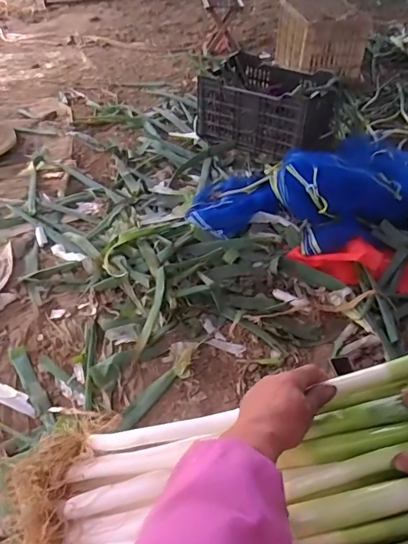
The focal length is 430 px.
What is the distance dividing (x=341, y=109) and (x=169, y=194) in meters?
0.899

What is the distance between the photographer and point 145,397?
93.2 centimetres

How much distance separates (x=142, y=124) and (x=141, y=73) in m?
0.713

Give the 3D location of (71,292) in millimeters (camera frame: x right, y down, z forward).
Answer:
(-353, 55, 1133)

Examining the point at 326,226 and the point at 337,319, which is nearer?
the point at 337,319

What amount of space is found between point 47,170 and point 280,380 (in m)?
1.342

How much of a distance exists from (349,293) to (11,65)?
2241mm

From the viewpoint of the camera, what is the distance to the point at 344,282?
3.912 ft

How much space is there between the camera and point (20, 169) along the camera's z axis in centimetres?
151.0

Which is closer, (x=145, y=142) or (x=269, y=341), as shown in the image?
(x=269, y=341)

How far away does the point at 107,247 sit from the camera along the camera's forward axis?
1.194 meters

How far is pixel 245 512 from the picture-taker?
0.291 metres

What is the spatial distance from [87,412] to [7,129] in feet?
4.243

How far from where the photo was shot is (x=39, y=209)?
4.418 feet

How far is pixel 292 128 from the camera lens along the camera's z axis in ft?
4.977

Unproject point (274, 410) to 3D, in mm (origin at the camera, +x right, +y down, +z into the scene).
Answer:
(66, 130, 397)

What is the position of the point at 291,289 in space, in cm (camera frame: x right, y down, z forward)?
(24.0, 4.8, 117.2)

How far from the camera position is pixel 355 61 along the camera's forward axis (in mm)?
2165

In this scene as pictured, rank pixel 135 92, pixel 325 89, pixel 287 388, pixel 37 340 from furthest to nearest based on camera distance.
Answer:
pixel 135 92, pixel 325 89, pixel 37 340, pixel 287 388

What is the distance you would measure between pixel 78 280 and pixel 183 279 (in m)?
0.292

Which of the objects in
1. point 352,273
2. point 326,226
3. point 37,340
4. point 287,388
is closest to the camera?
point 287,388

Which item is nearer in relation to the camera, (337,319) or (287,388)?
(287,388)

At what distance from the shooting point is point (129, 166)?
156.7 cm
